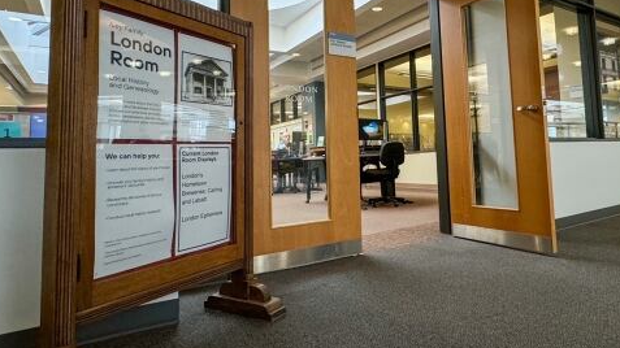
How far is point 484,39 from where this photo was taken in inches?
129

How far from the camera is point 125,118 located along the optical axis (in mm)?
1584

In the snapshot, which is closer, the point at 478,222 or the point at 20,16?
the point at 20,16

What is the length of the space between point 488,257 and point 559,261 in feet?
1.52

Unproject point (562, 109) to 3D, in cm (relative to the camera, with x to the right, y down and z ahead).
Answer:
(283, -71, 389)

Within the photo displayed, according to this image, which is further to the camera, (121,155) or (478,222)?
(478,222)

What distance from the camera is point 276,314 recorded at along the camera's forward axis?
6.12 feet

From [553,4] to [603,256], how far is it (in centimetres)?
286

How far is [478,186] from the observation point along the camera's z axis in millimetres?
3286

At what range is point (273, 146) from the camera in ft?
9.16

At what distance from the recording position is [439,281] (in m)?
2.19

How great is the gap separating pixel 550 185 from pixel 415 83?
278 inches

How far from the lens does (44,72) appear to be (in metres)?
1.69

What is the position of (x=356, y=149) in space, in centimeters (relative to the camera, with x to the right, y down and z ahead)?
(39, -19, 299)

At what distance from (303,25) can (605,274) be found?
2944mm

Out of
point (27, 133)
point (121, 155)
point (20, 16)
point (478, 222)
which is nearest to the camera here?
point (121, 155)

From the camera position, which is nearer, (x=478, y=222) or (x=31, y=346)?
(x=31, y=346)

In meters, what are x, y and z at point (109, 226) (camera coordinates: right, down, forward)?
(-0.69, 0.19, 1.55)

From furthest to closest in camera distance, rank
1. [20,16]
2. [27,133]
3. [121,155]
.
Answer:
1. [20,16]
2. [27,133]
3. [121,155]

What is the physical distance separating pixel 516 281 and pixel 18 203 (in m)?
2.39

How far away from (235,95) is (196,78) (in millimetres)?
207

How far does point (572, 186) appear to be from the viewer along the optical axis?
11.2 feet

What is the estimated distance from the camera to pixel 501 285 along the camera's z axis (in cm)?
204
